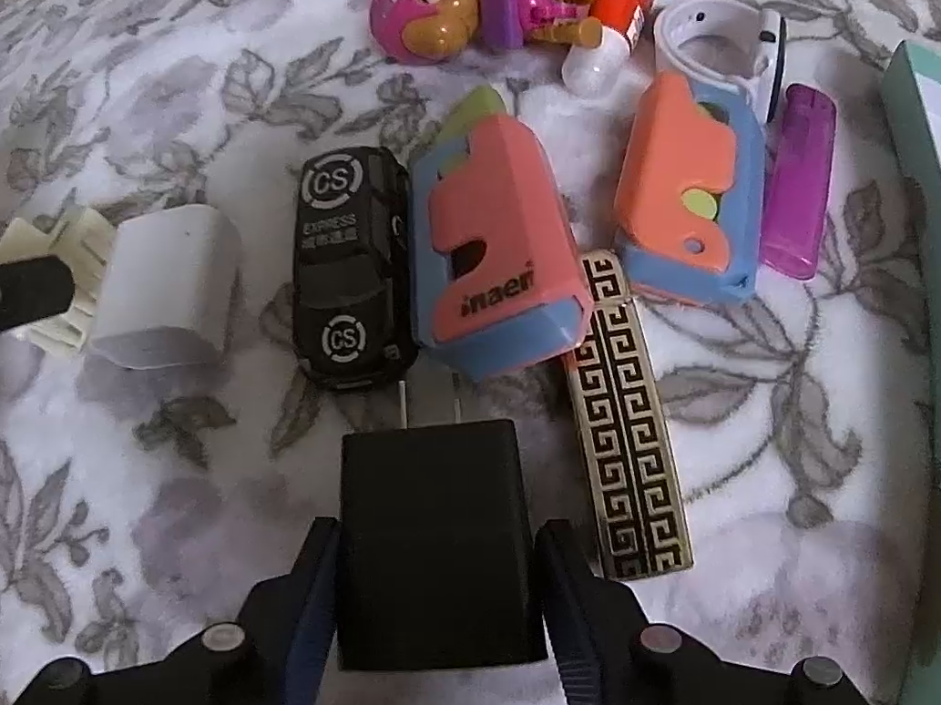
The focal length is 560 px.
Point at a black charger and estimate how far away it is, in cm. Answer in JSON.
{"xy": [436, 587], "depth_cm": 9.9}
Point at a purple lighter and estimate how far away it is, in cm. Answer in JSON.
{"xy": [796, 197], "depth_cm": 13.3}
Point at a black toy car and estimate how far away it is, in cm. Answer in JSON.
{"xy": [351, 234], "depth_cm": 13.3}
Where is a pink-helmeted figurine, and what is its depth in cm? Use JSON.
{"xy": [416, 20], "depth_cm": 16.0}
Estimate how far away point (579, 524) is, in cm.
12.7
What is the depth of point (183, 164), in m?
0.19
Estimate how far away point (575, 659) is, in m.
0.08
